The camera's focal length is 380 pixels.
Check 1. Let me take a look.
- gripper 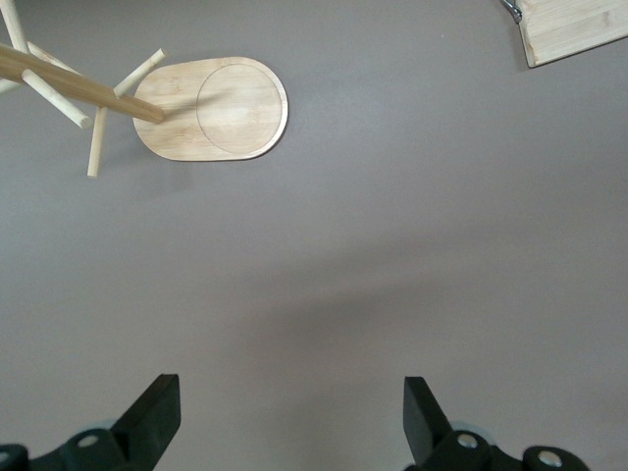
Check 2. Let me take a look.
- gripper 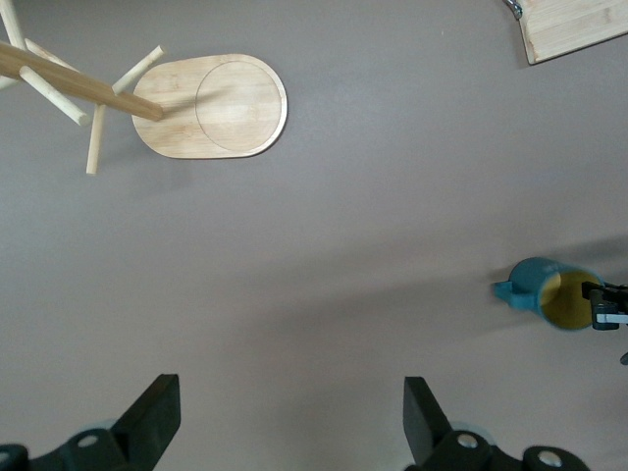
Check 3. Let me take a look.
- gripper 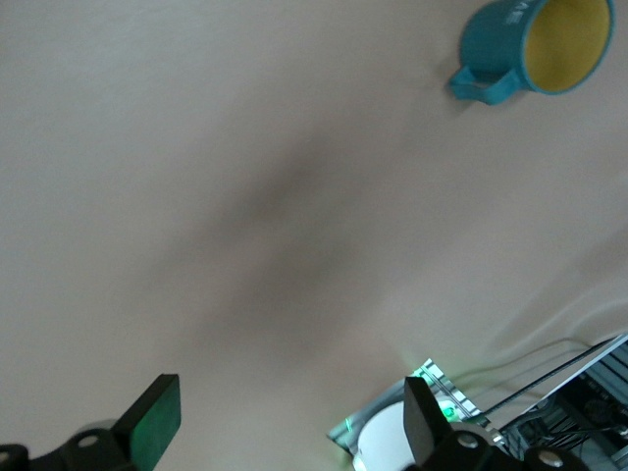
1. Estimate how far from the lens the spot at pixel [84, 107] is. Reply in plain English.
Looks like 322mm.
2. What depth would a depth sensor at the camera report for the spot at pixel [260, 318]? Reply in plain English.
I'd say 450mm.
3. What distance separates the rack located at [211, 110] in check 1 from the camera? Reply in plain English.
525mm from the camera.
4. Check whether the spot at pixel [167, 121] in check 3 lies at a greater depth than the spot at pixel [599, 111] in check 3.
No
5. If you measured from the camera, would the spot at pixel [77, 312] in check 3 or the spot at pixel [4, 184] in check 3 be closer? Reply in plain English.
The spot at pixel [4, 184] in check 3, by the look of it.
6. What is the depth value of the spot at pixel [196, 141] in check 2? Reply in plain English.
Approximately 532mm.
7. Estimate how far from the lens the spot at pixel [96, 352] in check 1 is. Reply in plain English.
About 599mm from the camera.
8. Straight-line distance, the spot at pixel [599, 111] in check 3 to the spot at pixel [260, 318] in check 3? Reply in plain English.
~460mm
